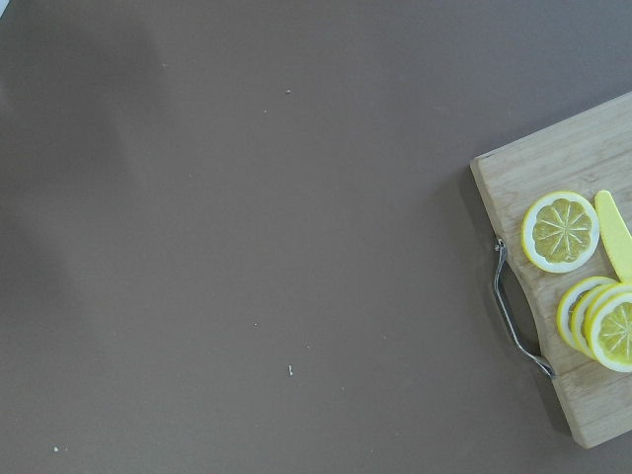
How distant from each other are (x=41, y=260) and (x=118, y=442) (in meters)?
0.147

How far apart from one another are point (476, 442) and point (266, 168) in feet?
0.876

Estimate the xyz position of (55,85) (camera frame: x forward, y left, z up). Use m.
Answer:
(0.325, 0.185, 0.109)

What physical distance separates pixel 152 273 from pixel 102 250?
3.9 centimetres

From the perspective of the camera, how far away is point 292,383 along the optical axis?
0.348 meters

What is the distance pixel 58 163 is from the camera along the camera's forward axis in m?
0.328

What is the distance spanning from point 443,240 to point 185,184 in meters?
0.196

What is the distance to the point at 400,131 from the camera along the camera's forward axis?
0.340 metres

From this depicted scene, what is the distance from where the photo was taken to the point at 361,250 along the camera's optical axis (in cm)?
34.4

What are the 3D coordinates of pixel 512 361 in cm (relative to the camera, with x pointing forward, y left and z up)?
(35.6, -15.2, -9.5)

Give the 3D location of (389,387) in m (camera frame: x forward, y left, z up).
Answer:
(0.352, -0.056, -0.113)

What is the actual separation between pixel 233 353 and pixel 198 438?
7.1 cm

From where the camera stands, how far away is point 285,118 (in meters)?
0.335

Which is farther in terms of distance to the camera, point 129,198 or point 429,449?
point 429,449

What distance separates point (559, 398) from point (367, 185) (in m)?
0.221

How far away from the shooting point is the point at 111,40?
1.065ft

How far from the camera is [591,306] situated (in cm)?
32.6

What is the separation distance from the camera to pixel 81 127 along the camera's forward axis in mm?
327

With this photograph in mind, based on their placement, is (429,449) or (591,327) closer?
(591,327)

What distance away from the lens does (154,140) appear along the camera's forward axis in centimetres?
33.1
